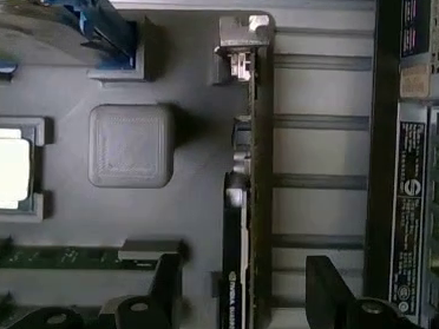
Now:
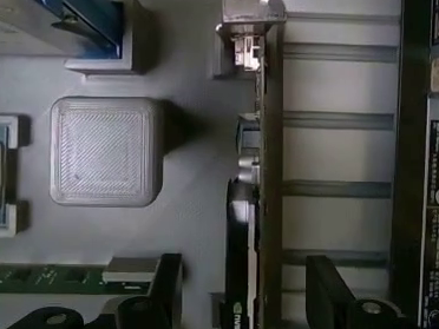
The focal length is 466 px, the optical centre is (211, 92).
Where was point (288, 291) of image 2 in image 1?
[278, 270]
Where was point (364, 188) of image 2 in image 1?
[343, 180]
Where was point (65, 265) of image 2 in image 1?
[84, 247]
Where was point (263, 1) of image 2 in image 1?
[251, 30]
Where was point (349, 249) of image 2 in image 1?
[331, 234]
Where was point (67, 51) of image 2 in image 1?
[88, 62]
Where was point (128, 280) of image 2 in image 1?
[139, 258]
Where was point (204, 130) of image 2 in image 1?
[205, 129]
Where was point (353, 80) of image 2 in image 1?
[335, 86]
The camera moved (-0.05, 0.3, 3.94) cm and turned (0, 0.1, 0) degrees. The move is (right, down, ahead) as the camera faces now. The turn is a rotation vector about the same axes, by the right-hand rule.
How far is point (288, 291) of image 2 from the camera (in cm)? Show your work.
Match in image 1: (278, 270)
Lens distortion: small
Without the rotation = (278, 270) rotated by (0, -0.1, 0) degrees = (277, 270)
Disparity in y = 270 - 291 = -21 px
Pixels from centre = 270 - 92 = 178 px
Depth = (focal length × move down - pixels from centre × move ahead) / disparity = (466 × 0.3 - 178 × 3.94) / (-21) = (139.8 - 701.32) / (-21) = -561.52 / (-21) = 26.7 cm
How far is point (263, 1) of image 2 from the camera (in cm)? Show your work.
Match in image 1: (251, 30)
Lens distortion: small
Without the rotation = (251, 30) rotated by (0, -0.1, 0) degrees = (250, 30)
Disparity in y = 30 - 1 = 29 px
Pixels from centre = 30 - 92 = -62 px
Depth = (focal length × move down - pixels from centre × move ahead) / disparity = (466 × 0.3 - (-62) × 3.94) / 29 = (139.8 - (-244.28)) / 29 = 384.08 / 29 = 13.2 cm
